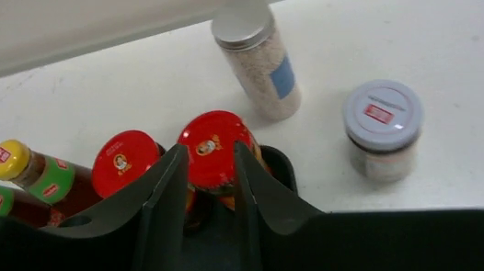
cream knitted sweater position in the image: Can't see any cream knitted sweater.
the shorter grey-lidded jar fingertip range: 7.7 inches.
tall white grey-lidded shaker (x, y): (257, 60)
